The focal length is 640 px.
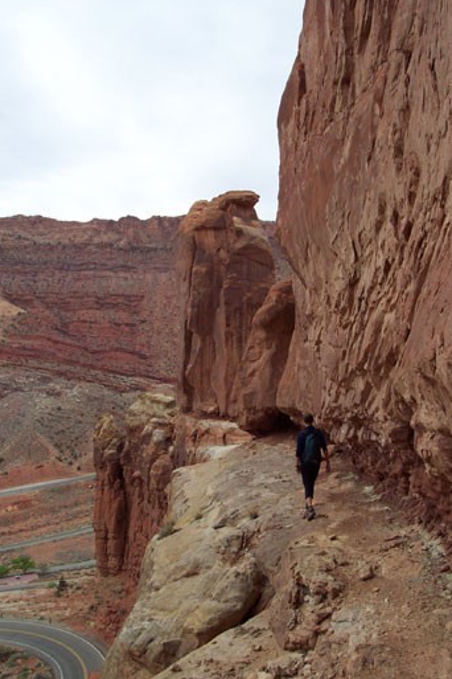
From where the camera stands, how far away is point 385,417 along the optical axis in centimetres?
840

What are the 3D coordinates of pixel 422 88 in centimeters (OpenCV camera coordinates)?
(221, -282, 727)

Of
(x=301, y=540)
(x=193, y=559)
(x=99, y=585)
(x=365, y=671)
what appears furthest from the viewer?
(x=99, y=585)

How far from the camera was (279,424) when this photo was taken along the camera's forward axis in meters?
17.4

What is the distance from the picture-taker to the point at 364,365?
9293 mm

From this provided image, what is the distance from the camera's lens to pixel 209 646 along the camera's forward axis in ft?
20.5

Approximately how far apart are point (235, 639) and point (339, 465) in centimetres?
539

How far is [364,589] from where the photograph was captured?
5.91 m

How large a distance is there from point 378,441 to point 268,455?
5.93m

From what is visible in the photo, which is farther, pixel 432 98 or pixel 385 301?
pixel 385 301

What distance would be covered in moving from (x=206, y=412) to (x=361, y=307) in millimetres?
14014

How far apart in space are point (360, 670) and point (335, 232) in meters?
7.79

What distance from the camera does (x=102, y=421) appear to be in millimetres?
33466

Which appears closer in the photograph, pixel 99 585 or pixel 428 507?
pixel 428 507

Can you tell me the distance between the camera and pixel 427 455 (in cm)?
594

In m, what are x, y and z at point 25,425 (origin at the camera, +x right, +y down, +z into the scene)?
(-19.30, 8.30, 62.08)

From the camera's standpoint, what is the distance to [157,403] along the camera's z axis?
92.7 feet

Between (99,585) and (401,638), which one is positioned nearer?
(401,638)

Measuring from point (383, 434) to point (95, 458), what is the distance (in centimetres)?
2535

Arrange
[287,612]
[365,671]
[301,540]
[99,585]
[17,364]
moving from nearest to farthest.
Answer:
[365,671] → [287,612] → [301,540] → [99,585] → [17,364]

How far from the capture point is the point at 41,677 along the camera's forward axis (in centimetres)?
2129

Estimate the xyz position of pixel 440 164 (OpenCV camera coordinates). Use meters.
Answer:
(2.16, -1.75, 6.45)

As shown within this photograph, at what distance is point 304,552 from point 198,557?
93.5 inches
